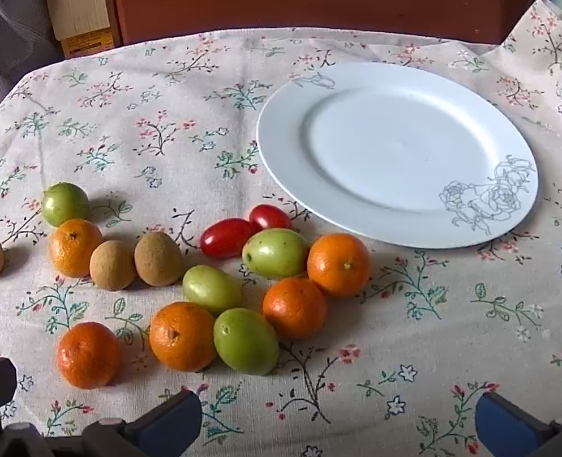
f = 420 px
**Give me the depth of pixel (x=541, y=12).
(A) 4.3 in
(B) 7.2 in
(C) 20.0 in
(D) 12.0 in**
D

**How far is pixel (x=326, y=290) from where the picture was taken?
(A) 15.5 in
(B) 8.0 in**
B

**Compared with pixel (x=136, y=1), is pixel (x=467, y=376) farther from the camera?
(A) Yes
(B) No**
B

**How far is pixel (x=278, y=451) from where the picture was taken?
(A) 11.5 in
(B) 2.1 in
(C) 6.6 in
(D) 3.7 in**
C

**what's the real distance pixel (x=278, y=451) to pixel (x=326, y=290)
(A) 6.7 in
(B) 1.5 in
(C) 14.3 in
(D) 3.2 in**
D

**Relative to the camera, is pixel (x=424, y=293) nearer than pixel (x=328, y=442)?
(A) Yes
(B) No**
B

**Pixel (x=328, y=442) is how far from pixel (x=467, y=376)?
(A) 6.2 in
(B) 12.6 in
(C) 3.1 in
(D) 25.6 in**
C

